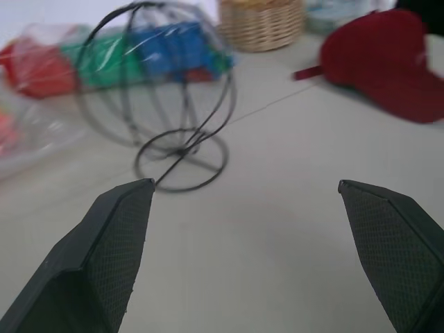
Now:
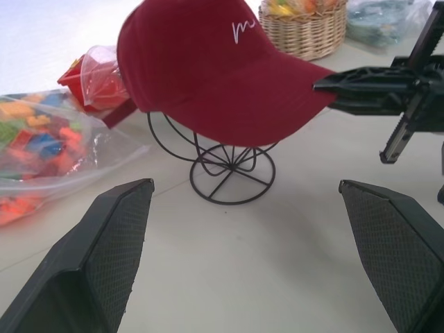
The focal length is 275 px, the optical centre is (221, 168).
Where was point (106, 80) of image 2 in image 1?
[44, 62]
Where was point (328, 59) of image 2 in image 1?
[286, 49]
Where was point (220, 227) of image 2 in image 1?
[165, 215]
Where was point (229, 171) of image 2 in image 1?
[179, 157]
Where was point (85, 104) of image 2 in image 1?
[20, 86]
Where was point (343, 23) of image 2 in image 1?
[301, 14]
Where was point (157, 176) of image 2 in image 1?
[98, 162]
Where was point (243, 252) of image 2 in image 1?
[188, 242]
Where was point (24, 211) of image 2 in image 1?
out of view
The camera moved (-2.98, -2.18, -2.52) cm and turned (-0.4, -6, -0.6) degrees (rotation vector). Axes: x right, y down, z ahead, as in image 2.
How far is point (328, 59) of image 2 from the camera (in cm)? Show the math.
Same point in image 1: (286, 49)
Lens distortion: small
Corrected for the turn = (286, 49) rotated by (0.4, 6, 0.6) degrees = (319, 44)
Shift in y = 44 - 59 = -15 px
Pixels from centre = 44 - 168 = -124 px
Depth = (focal length · move down - pixels from centre · move ahead) / shift = (275 · (-2.18) - (-124) · (-2.52)) / (-15) = (-599.5 - 312.48) / (-15) = -911.98 / (-15) = 60.8 cm
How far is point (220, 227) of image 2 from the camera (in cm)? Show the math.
Same point in image 1: (165, 215)
Lens distortion: small
Corrected for the turn = (165, 215) rotated by (0.4, 6, 0.6) degrees = (194, 212)
Shift in x = 194 - 220 = -26 px
Pixels from centre = 194 - 221 = -27 px
Depth = (focal length · move right - pixels from centre · move ahead) / shift = (275 · (-2.98) - (-27) · (-2.52)) / (-26) = (-819.5 - 68.04) / (-26) = -887.54 / (-26) = 34.1 cm
